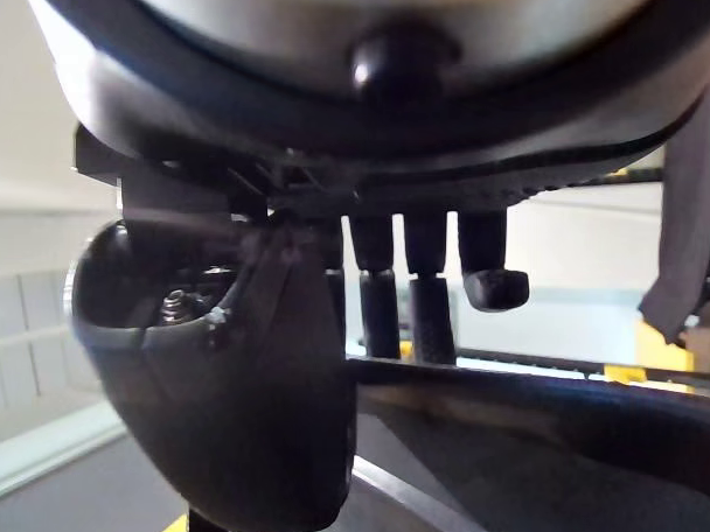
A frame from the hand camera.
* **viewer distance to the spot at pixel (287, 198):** 7.6 cm
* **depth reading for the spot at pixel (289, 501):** 6.6 cm
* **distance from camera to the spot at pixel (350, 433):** 7.5 cm
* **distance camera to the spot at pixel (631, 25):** 4.8 cm
